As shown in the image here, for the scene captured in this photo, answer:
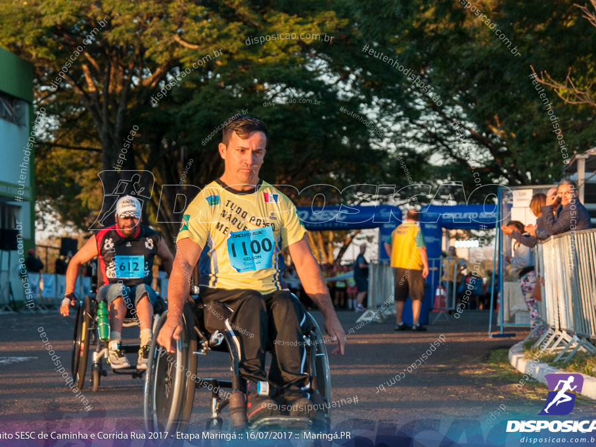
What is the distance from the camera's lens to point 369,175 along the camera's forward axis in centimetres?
3071

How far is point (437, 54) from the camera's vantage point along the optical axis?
603 inches

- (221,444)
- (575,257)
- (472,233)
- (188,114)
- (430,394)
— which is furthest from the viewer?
(472,233)

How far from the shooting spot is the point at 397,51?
22.2m

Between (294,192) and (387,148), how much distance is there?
372 cm

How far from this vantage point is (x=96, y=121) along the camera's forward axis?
28973 mm

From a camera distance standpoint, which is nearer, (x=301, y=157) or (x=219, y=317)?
(x=219, y=317)

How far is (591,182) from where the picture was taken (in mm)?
13328

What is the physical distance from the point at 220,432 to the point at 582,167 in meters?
9.74

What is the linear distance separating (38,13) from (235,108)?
6.76 meters

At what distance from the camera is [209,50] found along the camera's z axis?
25.5 m

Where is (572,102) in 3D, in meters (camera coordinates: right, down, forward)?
(3.06, -1.35, 10.40)

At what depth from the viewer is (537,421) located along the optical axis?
19.5 ft

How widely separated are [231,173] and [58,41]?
24.6 metres

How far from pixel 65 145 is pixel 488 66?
70.5ft

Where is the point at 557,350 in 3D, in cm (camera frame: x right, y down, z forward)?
(264, 129, 949)

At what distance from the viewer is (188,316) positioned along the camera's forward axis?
15.3 ft

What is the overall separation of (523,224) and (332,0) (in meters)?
16.5

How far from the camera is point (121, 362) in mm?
7619

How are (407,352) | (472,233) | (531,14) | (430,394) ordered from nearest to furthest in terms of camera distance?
(430,394) → (407,352) → (531,14) → (472,233)

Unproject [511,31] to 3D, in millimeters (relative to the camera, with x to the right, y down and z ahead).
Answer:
(3240, -2906, 14162)

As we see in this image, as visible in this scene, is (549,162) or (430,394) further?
(549,162)

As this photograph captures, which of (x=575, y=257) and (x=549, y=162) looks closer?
(x=575, y=257)
